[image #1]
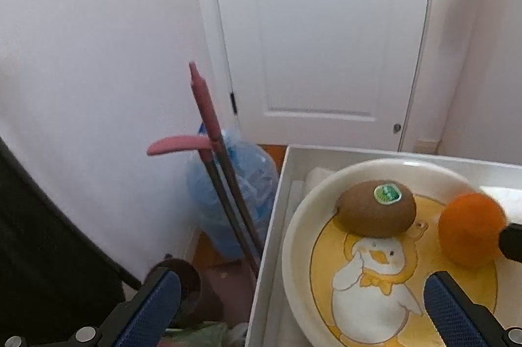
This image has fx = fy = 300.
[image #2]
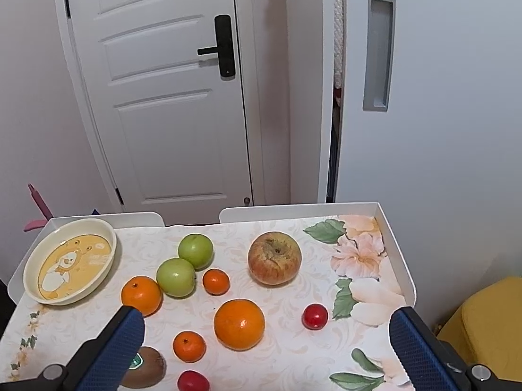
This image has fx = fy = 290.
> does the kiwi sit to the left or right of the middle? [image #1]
right
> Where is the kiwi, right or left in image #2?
left
